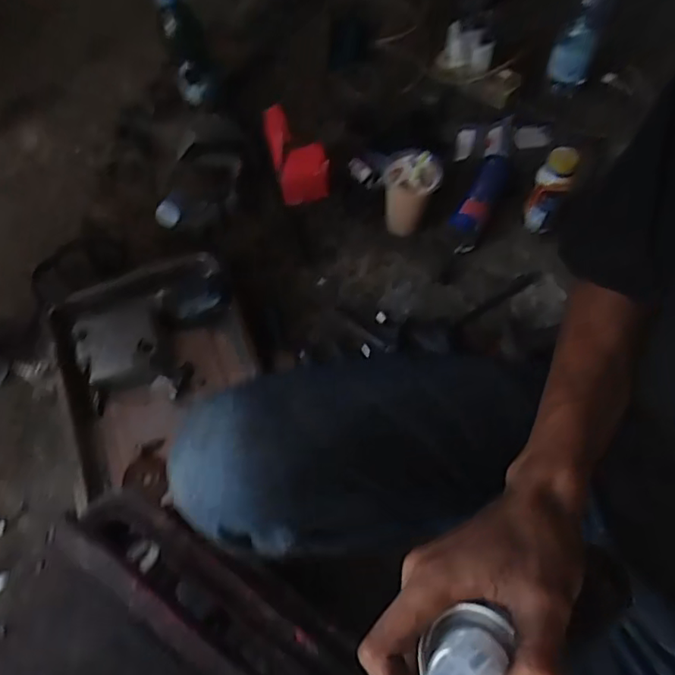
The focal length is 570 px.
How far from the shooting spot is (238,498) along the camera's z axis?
351mm

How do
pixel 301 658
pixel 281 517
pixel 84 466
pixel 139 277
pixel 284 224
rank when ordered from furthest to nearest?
pixel 284 224
pixel 139 277
pixel 84 466
pixel 301 658
pixel 281 517

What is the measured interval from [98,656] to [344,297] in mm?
552

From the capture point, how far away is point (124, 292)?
822 mm

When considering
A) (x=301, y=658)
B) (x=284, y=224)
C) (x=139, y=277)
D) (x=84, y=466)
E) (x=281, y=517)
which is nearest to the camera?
(x=281, y=517)

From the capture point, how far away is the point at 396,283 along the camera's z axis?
2.823 ft

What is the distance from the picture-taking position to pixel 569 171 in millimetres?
766

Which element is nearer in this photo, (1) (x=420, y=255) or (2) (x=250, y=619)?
(2) (x=250, y=619)

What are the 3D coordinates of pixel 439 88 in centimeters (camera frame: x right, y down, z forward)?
(17.5, -42.8, 98.8)

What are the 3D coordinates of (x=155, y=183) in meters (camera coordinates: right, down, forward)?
(-0.295, -0.249, 0.932)

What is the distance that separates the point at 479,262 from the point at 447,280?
0.185ft

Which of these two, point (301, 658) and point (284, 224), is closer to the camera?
point (301, 658)

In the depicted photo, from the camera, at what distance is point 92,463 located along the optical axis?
760 mm

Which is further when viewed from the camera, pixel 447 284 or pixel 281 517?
pixel 447 284

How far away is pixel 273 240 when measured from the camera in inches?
35.28

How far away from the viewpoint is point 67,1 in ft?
3.86

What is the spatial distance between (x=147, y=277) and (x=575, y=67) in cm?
76.6

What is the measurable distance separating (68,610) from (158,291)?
1.558 feet

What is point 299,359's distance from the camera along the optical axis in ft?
2.64

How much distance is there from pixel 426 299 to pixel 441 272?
5.0 cm

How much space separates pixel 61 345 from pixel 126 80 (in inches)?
20.71

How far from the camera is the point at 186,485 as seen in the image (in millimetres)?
363

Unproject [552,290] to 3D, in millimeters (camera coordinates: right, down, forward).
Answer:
(317, -69, 847)
